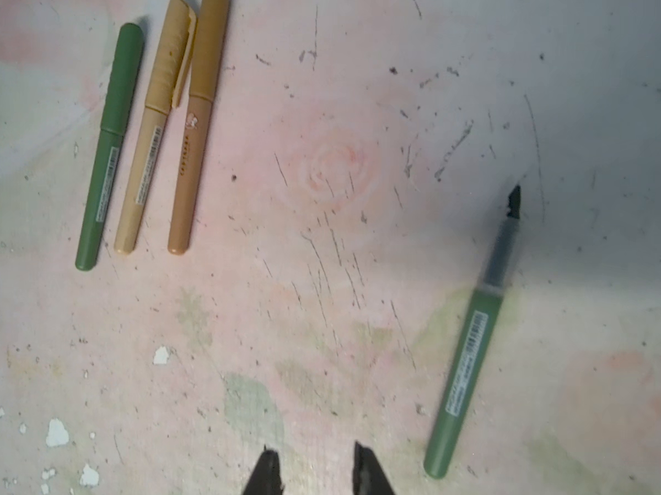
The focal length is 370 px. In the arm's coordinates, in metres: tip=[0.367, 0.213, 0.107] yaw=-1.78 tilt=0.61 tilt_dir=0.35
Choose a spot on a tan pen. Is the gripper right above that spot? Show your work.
Tan pen: at (211, 23)
Going straight down, the gripper lands at: (373, 374)
Gap right in the image ≈ -0.080 m
Gap up in the image ≈ 0.169 m
Image right, in the arm's axes = (cos(yaw), sin(yaw)) = (cos(-1.78), sin(-1.78)) = (-0.208, -0.978)
Image up, in the arm's axes = (-sin(yaw), cos(yaw)) = (0.978, -0.208)
Move = gap right × image right + gap up × image up = -0.080 × (-0.208, -0.978) + 0.169 × (0.978, -0.208) = (0.182, 0.043) m
New position = tip + move = (0.367, 0.213) + (0.182, 0.043) = (0.549, 0.256) m
Length of the move = √(0.182² + 0.043²) = 0.187 m
Lined up (within 0.02 m)? 0.187 ≥ 0.02, so no
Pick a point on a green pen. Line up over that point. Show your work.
Green pen: at (131, 35)
Going straight down, the gripper lands at: (373, 374)
Gap right in the image ≈ -0.133 m
Gap up in the image ≈ 0.174 m
Image right, in the arm's axes = (cos(yaw), sin(yaw)) = (cos(-1.78), sin(-1.78)) = (-0.208, -0.978)
Image up, in the arm's axes = (-sin(yaw), cos(yaw)) = (0.978, -0.208)
Move = gap right × image right + gap up × image up = -0.133 × (-0.208, -0.978) + 0.174 × (0.978, -0.208) = (0.198, 0.094) m
New position = tip + move = (0.367, 0.213) + (0.198, 0.094) = (0.565, 0.307) m
Length of the move = √(0.198² + 0.094²) = 0.219 m
Lined up before the move (within 0.02 m)? 0.219 ≥ 0.02, so no
